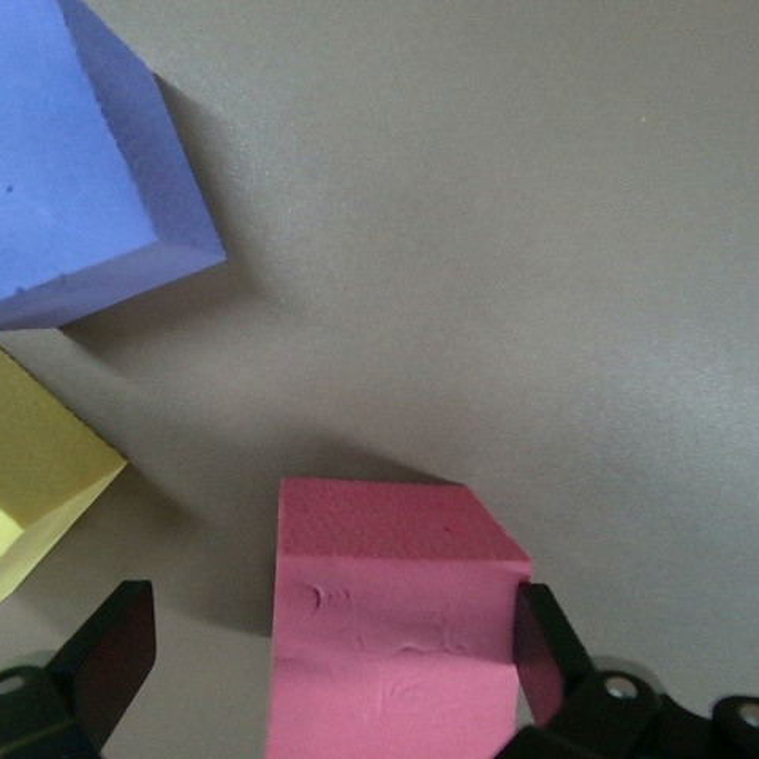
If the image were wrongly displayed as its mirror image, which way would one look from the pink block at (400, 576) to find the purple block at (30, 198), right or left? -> right
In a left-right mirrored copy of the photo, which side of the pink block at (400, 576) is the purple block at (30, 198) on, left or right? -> right
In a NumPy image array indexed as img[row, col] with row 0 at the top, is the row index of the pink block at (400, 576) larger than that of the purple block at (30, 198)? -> yes
